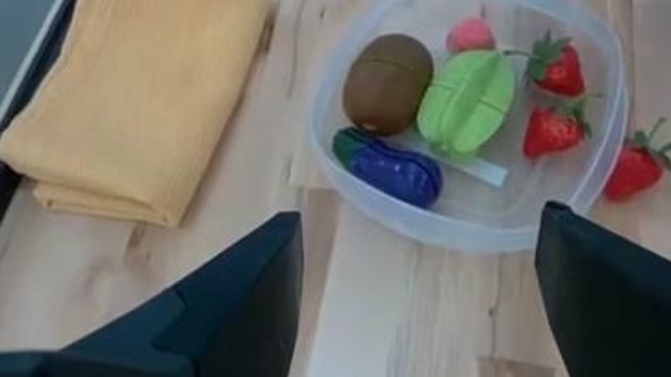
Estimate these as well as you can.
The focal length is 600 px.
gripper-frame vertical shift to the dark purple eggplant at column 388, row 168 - 0.082 meters down.
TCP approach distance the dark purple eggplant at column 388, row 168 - 0.219 meters.
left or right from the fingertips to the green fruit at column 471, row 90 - Right.
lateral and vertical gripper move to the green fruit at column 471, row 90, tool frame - 0.054 meters right, 0.042 meters down.
